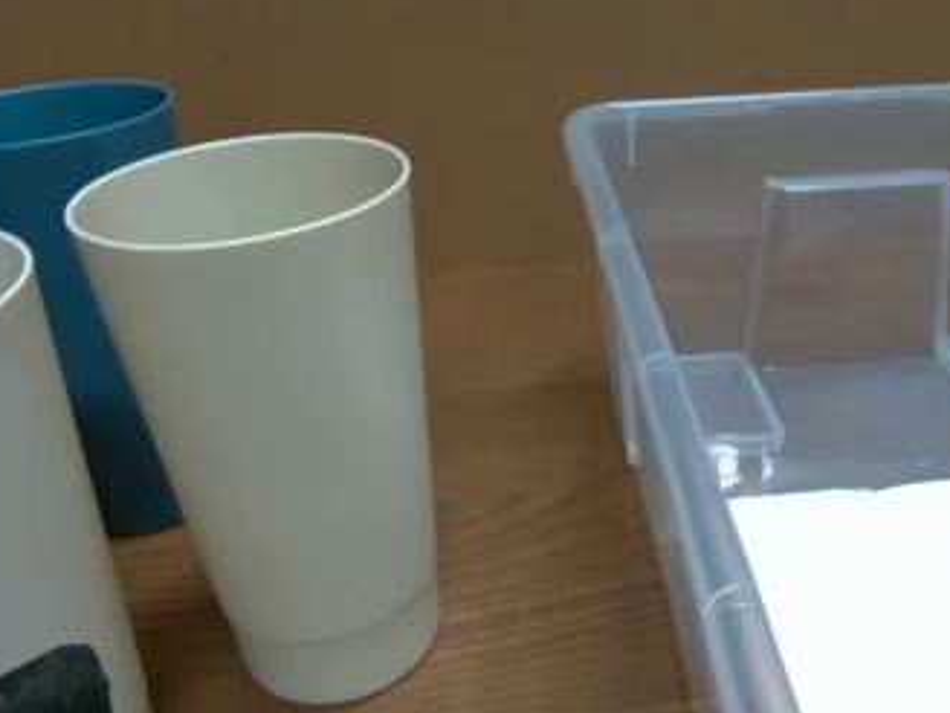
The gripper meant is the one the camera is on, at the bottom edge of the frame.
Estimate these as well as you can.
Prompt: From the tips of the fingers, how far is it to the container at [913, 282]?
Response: I'd put it at 16.4 in.

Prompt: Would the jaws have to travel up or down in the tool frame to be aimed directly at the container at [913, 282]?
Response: Move the gripper down.

